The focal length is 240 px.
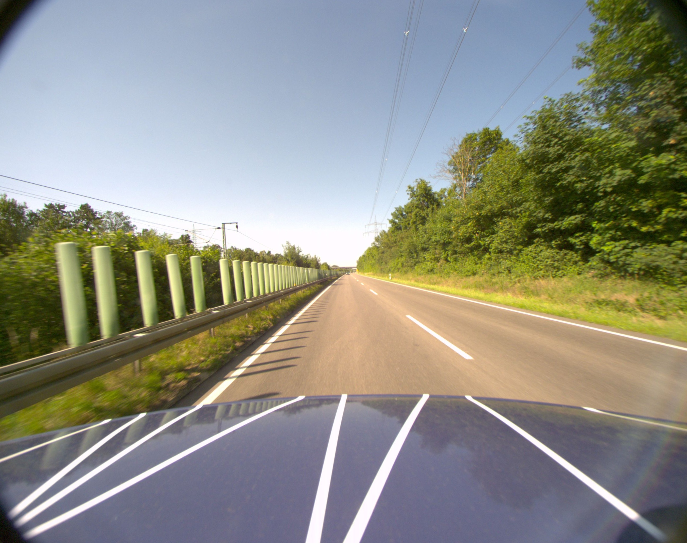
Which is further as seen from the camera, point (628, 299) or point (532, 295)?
point (532, 295)

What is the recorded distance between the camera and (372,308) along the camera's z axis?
10598 millimetres

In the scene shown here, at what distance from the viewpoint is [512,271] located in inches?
543

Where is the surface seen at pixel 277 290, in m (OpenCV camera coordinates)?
(-3.09, 0.74, 11.06)

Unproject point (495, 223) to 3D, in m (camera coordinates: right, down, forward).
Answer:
(10.26, -3.42, 16.44)

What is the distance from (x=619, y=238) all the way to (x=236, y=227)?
26728 mm

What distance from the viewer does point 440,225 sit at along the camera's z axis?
23377 millimetres

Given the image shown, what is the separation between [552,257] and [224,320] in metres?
14.4

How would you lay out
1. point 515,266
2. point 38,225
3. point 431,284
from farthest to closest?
point 38,225 → point 431,284 → point 515,266

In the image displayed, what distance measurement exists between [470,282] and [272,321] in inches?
580

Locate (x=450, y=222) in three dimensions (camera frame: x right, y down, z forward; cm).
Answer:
(827, -401, 1889)

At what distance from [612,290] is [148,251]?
54.5ft

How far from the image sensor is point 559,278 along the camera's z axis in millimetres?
11473

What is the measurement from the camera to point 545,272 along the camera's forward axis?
1203 cm

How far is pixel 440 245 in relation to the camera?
1014 inches

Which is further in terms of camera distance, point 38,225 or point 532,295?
point 38,225

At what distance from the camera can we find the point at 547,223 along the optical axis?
1154 cm

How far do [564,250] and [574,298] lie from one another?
3114 mm

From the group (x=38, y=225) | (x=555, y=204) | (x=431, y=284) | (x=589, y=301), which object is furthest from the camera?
(x=38, y=225)

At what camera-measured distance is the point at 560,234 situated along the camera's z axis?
1205 cm

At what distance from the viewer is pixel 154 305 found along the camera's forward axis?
629 cm

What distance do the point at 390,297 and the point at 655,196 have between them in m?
10.5

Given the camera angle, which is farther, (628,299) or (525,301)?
(525,301)
